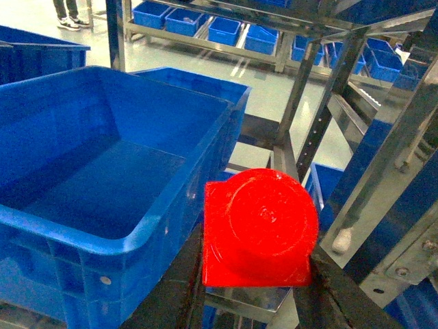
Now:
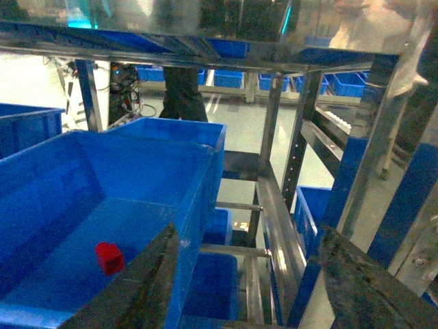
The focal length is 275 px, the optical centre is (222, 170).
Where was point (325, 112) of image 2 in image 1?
[357, 88]
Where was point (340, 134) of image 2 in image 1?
[369, 111]
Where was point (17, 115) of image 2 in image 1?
[43, 45]
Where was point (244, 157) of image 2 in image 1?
[263, 124]
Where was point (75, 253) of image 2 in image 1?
[85, 186]
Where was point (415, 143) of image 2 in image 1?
out of view
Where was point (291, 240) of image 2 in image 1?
hidden
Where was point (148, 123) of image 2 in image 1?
[171, 73]
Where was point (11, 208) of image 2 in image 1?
[28, 131]
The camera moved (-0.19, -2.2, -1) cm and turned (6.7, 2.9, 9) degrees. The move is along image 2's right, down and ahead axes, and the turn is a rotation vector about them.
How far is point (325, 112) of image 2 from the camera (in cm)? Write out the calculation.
Same point in image 1: (357, 88)
Lens distortion: small
With the camera's turn undone = (357, 88) rotated by (-6.7, -2.9, -9) degrees = (325, 105)
Disparity in y = 105 - 112 = -7 px, too small to triangulate
Estimated depth ≈ 86.0 cm
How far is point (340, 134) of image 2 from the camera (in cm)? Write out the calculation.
Same point in image 1: (369, 111)
Lens distortion: small
With the camera's turn undone = (369, 111) rotated by (-6.7, -2.9, -9) degrees = (341, 125)
Disparity in y = 125 - 134 = -9 px, too small to triangulate
Estimated depth ≈ 69.6 cm
